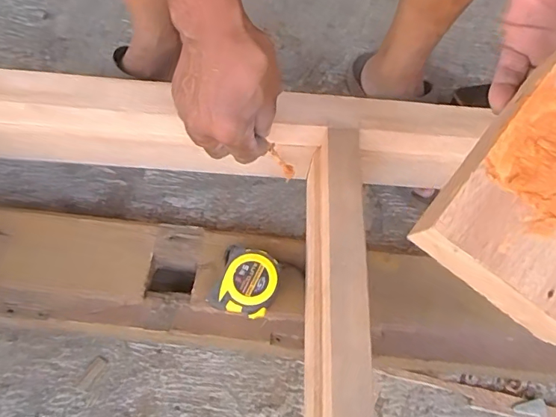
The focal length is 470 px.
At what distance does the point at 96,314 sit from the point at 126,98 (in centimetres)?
23.2

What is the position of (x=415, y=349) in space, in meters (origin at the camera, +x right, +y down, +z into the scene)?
(0.153, 0.156, 0.516)

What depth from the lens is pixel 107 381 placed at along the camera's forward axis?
514 mm

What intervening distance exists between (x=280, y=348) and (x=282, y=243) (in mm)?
116

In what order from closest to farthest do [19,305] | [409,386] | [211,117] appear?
[211,117], [19,305], [409,386]

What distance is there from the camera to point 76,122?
48.3 centimetres

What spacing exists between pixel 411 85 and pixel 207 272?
371mm

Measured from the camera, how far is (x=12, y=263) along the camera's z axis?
502 millimetres

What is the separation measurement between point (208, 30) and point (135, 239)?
0.878 ft

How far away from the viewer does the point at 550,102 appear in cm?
25.7

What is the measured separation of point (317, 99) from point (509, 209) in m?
0.296

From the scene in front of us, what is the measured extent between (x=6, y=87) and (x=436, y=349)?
20.74 inches

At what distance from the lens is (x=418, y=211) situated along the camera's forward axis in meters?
0.643

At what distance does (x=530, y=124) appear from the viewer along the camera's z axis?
0.255 m

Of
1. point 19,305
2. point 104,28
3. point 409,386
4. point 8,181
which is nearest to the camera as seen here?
point 19,305

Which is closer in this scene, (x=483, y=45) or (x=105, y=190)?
(x=105, y=190)

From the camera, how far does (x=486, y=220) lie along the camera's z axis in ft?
0.818

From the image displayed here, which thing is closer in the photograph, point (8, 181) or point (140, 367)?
point (140, 367)

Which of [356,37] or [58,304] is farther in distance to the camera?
[356,37]

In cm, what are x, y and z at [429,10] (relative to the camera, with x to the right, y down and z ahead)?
(17.3, -22.7, 53.3)

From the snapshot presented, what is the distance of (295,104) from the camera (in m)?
0.505

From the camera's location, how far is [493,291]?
27.1cm

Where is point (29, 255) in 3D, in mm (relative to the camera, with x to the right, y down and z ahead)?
(-271, 52, 507)
